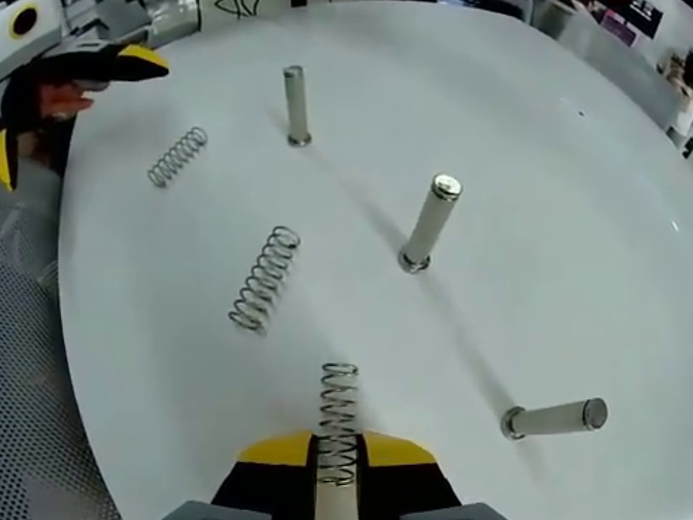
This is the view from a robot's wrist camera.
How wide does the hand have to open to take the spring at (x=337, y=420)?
1.7 cm
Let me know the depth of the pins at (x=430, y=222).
11.7 cm
